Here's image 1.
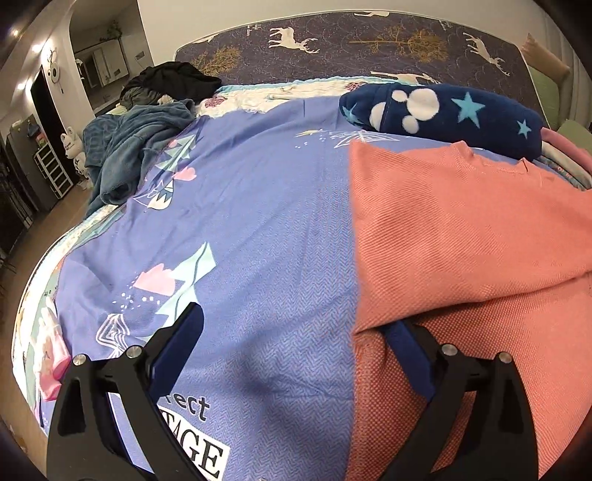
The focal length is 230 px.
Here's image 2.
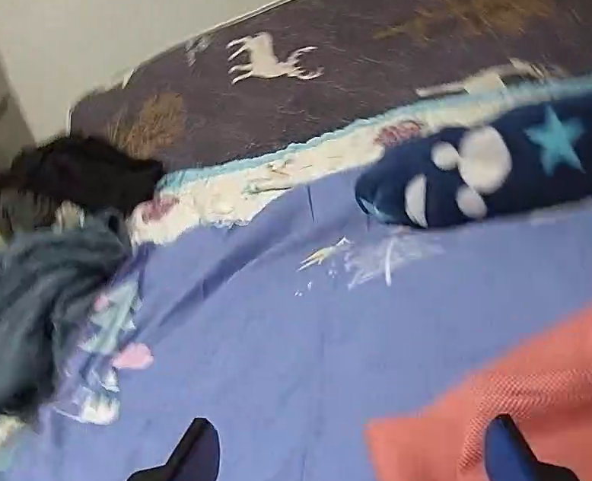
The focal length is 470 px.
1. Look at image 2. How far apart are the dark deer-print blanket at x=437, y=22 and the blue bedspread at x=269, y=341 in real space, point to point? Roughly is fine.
About 895 millimeters.
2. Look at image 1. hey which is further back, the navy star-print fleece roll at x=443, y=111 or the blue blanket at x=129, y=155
The blue blanket.
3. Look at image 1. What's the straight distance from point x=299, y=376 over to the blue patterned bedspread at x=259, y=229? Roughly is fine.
My estimate is 162 millimeters.
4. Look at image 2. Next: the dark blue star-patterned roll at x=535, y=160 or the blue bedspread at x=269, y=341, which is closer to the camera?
Pretty sure it's the dark blue star-patterned roll.
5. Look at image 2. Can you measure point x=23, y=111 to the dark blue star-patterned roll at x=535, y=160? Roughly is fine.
My estimate is 1829 millimeters.
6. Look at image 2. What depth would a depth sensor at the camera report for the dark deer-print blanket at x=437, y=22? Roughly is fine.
988 millimeters or so.
